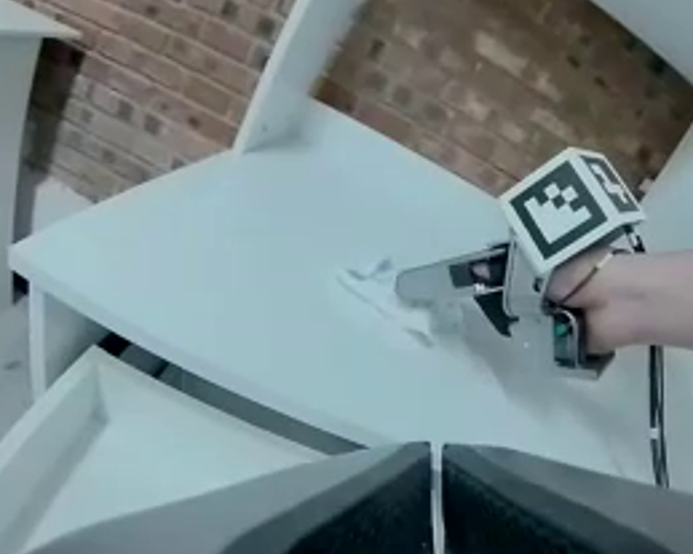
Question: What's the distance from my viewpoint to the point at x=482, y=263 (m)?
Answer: About 0.309 m from the camera.

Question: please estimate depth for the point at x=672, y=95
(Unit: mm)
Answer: I'd say 645 mm.

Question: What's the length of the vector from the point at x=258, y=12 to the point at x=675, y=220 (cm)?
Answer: I get 90.7 cm.

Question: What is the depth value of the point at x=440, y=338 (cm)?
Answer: About 37.7 cm from the camera.

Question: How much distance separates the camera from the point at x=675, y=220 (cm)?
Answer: Roughly 57.4 cm from the viewpoint.

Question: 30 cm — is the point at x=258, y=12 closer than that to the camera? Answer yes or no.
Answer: no

